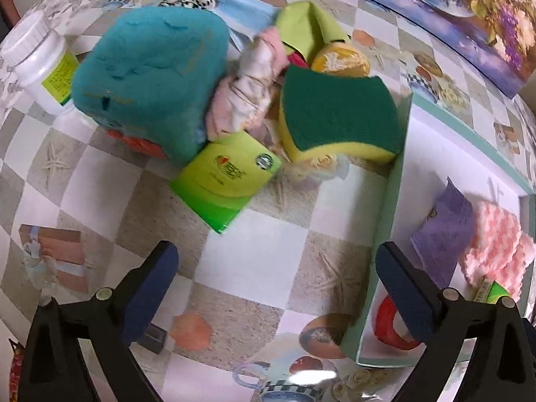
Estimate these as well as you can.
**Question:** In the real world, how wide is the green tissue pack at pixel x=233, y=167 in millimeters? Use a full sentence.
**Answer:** A grasp on the green tissue pack at pixel x=233, y=167 requires a jaw opening of about 62 mm.

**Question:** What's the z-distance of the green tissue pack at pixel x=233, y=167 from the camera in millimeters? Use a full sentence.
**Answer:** The estimated depth of the green tissue pack at pixel x=233, y=167 from the camera is 153 mm.

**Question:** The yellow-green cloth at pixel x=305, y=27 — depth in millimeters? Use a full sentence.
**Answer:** The estimated depth of the yellow-green cloth at pixel x=305, y=27 from the camera is 187 mm.

